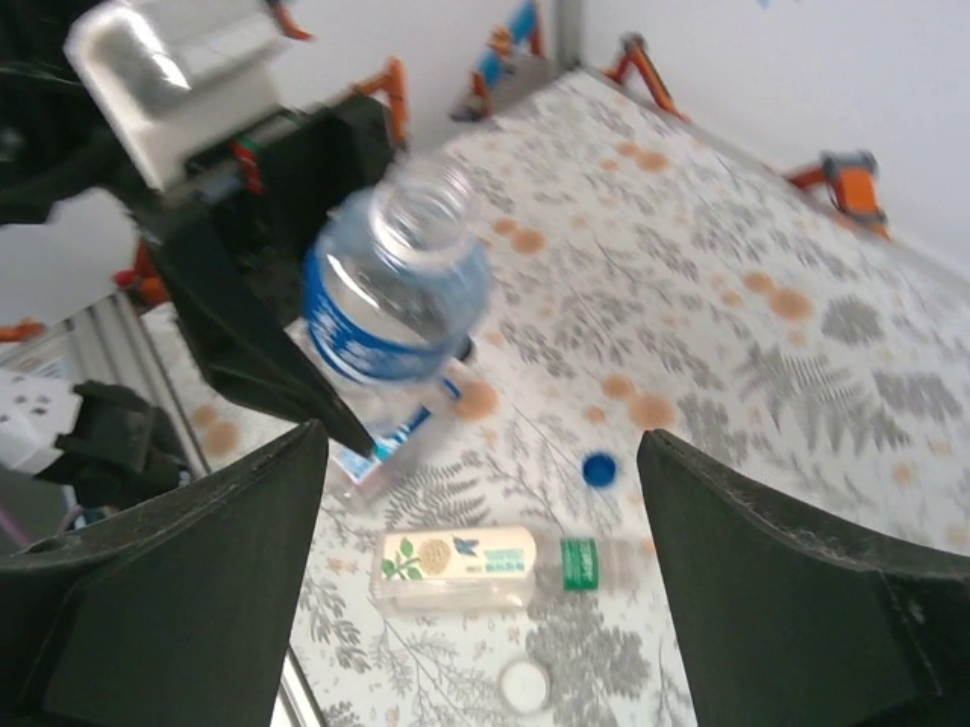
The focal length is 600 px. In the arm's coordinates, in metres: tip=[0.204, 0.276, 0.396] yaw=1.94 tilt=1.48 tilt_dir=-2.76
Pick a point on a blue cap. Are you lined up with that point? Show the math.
Blue cap: pixel (597, 465)
Going straight down, the gripper lands at: (549, 667)
Error right in the picture ≈ 0.053 m
Error up in the picture ≈ 0.162 m
Picture right, in the arm's axes = (cos(yaw), sin(yaw)) = (cos(1.94), sin(1.94)) = (-0.361, 0.933)
Picture up, in the arm's axes = (-sin(yaw), cos(yaw)) = (-0.933, -0.361)
Move = error right * picture right + error up * picture up = 0.053 * (-0.361, 0.933) + 0.162 * (-0.933, -0.361) = (-0.170, -0.009) m
Target = tip + move = (0.204, 0.276) + (-0.170, -0.009) = (0.034, 0.267) m
Distance to move = sqrt((-0.170)^2 + (-0.009)^2) = 0.170 m
Lined up (within 0.02 m)? 0.170 >= 0.02, so no
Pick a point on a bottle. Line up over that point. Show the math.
Bottle: pixel (473, 568)
Going straight down, the gripper lands at: (549, 667)
Error right in the picture ≈ -0.051 m
Error up in the picture ≈ 0.059 m
Picture right, in the arm's axes = (cos(yaw), sin(yaw)) = (cos(1.94), sin(1.94)) = (-0.361, 0.933)
Picture up, in the arm's axes = (-sin(yaw), cos(yaw)) = (-0.933, -0.361)
Move = error right * picture right + error up * picture up = -0.051 * (-0.361, 0.933) + 0.059 * (-0.933, -0.361) = (-0.037, -0.069) m
Target = tip + move = (0.204, 0.276) + (-0.037, -0.069) = (0.167, 0.207) m
Distance to move = sqrt((-0.037)^2 + (-0.069)^2) = 0.078 m
Lined up before moving (within 0.02 m)? 0.078 >= 0.02, so no
